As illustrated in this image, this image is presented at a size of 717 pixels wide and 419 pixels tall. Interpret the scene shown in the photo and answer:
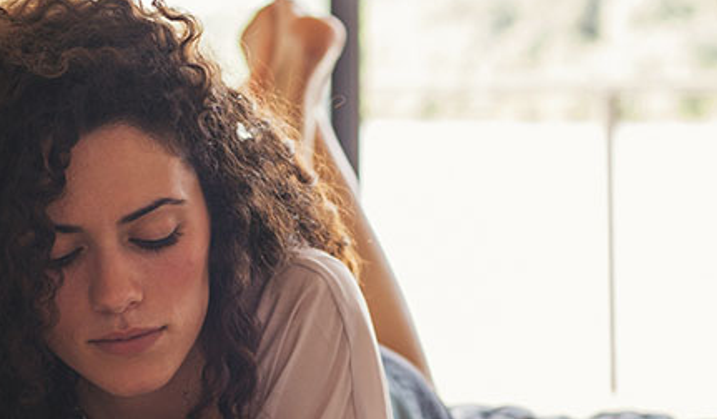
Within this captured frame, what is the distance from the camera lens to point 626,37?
6.13 metres

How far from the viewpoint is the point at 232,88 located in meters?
1.39

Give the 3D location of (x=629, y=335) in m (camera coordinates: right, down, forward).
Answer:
(0.73, 0.34, 4.39)

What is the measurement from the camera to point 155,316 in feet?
3.93

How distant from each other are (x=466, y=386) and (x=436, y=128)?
0.74 m

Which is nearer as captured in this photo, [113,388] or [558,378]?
[113,388]

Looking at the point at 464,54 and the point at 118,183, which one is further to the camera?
the point at 464,54

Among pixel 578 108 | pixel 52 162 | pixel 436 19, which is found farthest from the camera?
pixel 436 19

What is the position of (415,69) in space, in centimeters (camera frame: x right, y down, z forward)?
(19, -46, 543)

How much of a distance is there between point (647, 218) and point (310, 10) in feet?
7.14

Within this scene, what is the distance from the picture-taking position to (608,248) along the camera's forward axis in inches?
169

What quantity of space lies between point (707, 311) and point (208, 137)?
3.50 meters

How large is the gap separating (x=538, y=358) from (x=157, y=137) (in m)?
3.55

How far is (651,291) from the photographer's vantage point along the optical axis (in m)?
4.47

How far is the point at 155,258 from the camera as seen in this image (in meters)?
1.21

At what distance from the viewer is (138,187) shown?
121 cm

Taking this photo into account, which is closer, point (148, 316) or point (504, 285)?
point (148, 316)

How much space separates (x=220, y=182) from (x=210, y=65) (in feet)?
0.34

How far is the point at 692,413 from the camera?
387 cm

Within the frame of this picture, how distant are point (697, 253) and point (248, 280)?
11.1 feet

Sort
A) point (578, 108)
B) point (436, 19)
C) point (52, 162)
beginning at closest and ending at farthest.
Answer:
point (52, 162) < point (578, 108) < point (436, 19)

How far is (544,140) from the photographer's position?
177 inches

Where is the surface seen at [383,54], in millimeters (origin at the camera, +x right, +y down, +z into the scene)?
(75, -467, 4971)
